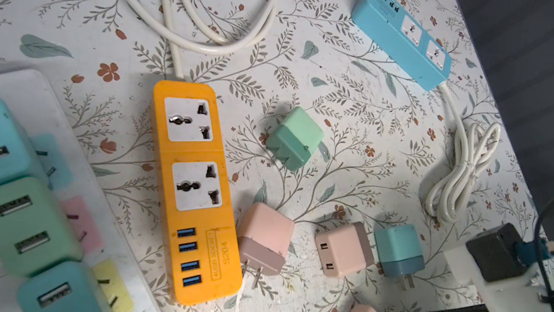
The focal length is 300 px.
is the blue plastic power strip at pixel (399, 36) closer to the camera than the deeper teal seated plug at pixel (63, 311) or farther? one word please
Farther
Looking at this image, is the blue plastic power strip at pixel (399, 36) placed to the right or the left of the long orange plastic power strip at pixel (194, 193)?
Right
Camera stays still; the mint-green seated plug at pixel (29, 225) moves. Right or left to be horizontally centred?
Right
Relative to the long orange plastic power strip at pixel (194, 193), is the deeper teal seated plug at pixel (63, 311) on the left or the right in the image?
Left
Would the mint-green cube plug at pixel (294, 138) be too wide for fingers opened to 7.4 cm?
No
Is the deeper teal seated plug at pixel (63, 311) down or up from the mint-green seated plug at pixel (29, 225), going by the image?
Down
The mint-green cube plug at pixel (294, 138) is the target. Does the mint-green seated plug at pixel (29, 225) need to go farther from the camera or closer to it to reach it? Answer with one word.
Farther
